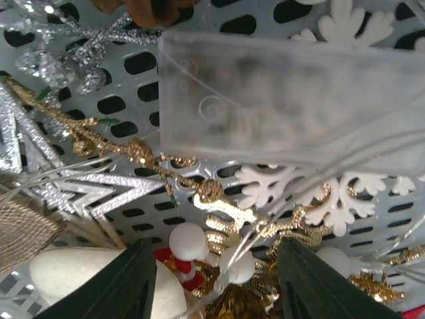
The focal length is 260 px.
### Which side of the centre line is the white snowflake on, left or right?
right

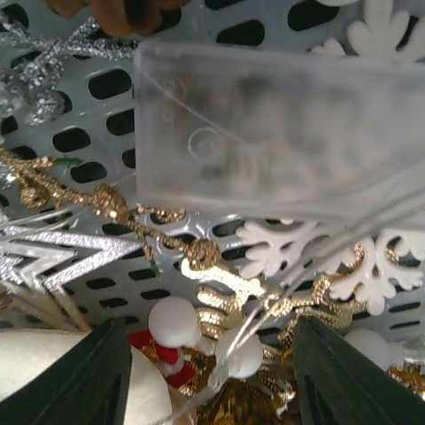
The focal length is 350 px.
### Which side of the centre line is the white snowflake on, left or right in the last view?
right

